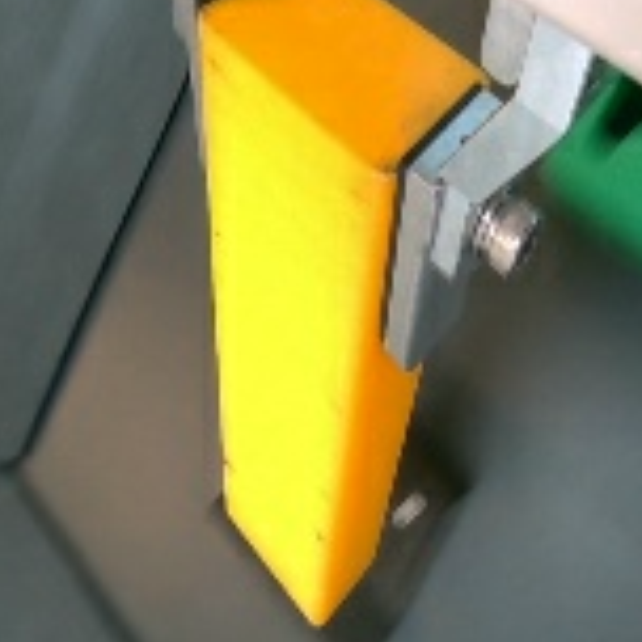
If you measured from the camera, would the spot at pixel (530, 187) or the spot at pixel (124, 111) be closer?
Between the spot at pixel (530, 187) and the spot at pixel (124, 111), the one more in the foreground is the spot at pixel (530, 187).

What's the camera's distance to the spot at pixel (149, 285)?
Along the camera's viewing axis, the spot at pixel (149, 285) is 48.3 cm out.

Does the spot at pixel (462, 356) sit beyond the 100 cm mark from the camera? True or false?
false

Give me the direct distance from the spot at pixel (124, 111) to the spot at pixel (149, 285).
As the crow flies, the spot at pixel (124, 111) to the spot at pixel (149, 285) is 9.5 cm.

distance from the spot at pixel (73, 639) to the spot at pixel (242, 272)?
The straight-line distance between the spot at pixel (73, 639) and the spot at pixel (242, 272) is 38.1 cm.

